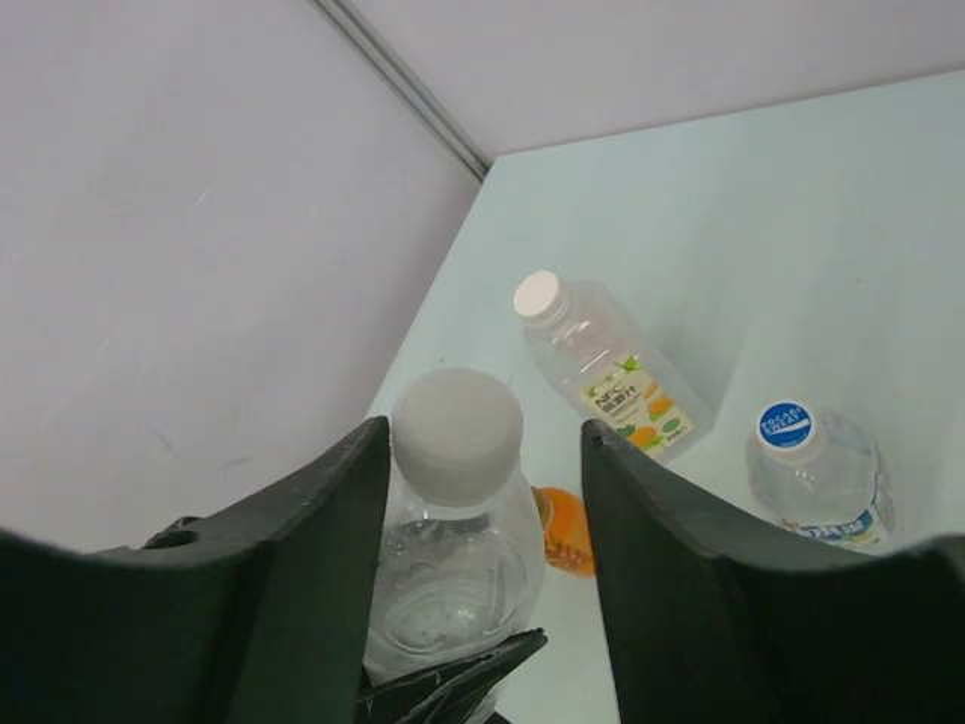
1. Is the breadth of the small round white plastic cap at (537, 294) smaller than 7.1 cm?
yes
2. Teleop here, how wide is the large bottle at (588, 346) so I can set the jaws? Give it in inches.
2.8 in
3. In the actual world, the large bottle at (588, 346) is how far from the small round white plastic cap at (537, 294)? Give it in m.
0.053 m
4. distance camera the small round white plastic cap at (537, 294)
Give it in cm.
41.4 cm
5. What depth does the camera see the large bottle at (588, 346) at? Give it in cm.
42.7 cm
